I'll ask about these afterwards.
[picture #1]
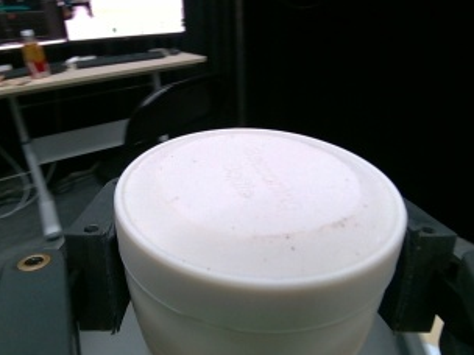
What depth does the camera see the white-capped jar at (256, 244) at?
5.7 centimetres or so.

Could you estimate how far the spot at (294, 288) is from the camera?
Close to 5.1 centimetres.

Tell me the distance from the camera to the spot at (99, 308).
Its depth is about 7.2 centimetres.

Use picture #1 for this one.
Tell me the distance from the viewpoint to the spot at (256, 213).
Estimated at 6.4 centimetres.

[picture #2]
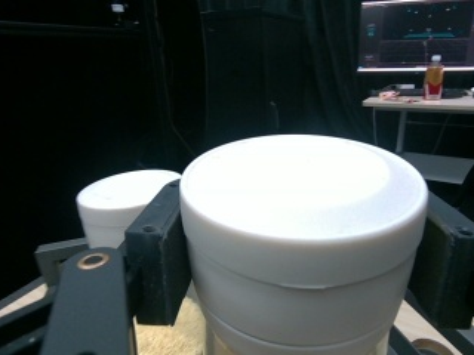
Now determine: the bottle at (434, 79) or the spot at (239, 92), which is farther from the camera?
The spot at (239, 92) is farther.

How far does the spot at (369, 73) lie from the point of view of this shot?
Depth: 179.0 centimetres.

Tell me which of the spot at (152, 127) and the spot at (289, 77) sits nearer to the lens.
The spot at (152, 127) is in front.

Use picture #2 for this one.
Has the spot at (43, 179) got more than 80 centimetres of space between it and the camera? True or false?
True

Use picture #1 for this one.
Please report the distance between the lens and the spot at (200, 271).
The spot at (200, 271) sits about 5.2 centimetres away.

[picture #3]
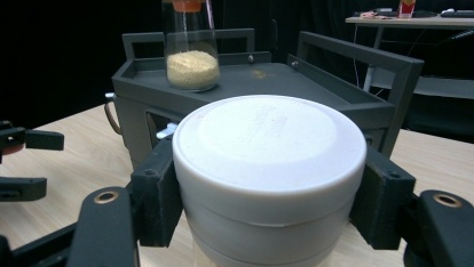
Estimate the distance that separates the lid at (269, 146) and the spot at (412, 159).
Just about 39.7 centimetres.

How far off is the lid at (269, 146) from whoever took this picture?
About 6.7 centimetres.

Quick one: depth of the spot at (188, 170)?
The camera is 6.2 centimetres from the spot at (188, 170).

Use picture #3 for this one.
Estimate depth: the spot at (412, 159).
Roughly 37.0 centimetres from the viewpoint.

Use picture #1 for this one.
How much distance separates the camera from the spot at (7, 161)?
Approximately 174.8 centimetres.

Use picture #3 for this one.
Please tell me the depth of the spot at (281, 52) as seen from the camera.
The spot at (281, 52) sits about 215.4 centimetres away.

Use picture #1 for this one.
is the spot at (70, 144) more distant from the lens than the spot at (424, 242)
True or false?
True

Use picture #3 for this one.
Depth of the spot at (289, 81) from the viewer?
That's 32.1 centimetres.

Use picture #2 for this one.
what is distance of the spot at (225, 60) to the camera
I'd estimate 168.3 centimetres.

